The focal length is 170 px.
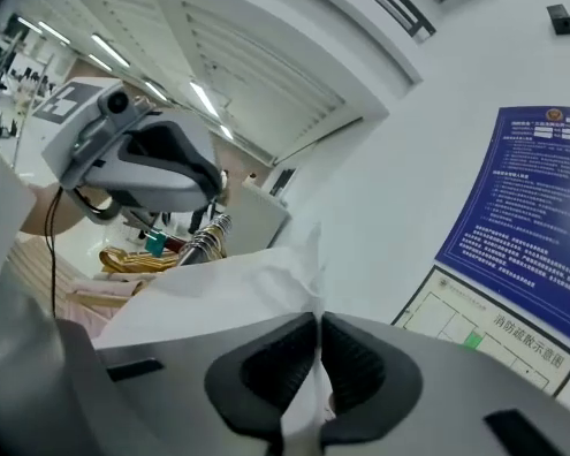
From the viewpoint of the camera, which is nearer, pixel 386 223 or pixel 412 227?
pixel 412 227

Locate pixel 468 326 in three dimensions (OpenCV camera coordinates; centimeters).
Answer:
(26.7, 15.6, 15.2)

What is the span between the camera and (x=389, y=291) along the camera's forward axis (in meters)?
0.32

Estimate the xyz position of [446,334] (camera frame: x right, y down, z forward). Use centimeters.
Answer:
(24.7, 17.6, 17.8)

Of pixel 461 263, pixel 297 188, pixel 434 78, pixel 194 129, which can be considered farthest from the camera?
pixel 297 188

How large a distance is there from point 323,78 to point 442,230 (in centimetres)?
104.9

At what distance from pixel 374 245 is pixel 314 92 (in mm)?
1608

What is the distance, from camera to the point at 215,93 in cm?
202.9

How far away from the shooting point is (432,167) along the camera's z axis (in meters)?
0.35

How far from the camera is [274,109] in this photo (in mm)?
2307

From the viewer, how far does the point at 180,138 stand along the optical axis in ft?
0.36

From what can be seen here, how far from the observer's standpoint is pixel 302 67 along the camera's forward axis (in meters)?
1.11

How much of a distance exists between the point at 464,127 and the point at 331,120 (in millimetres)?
1435

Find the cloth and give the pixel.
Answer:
[234,275]

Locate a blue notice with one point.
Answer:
[546, 217]

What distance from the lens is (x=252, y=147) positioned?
5882mm

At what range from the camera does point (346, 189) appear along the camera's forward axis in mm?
755

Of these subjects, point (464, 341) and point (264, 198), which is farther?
point (264, 198)

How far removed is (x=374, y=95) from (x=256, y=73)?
156.7cm
